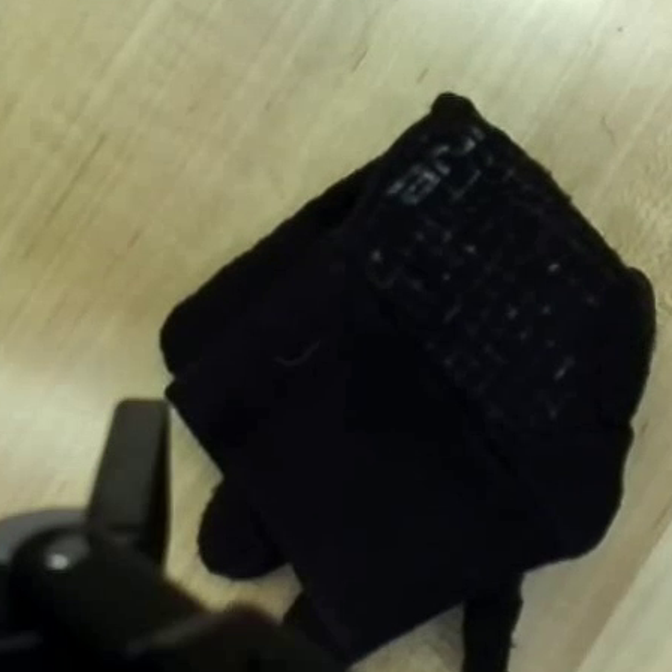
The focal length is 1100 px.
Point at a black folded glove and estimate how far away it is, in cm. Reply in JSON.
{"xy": [422, 428], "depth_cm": 23.9}
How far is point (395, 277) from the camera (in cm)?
23.9
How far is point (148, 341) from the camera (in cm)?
27.1
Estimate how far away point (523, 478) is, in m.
0.228
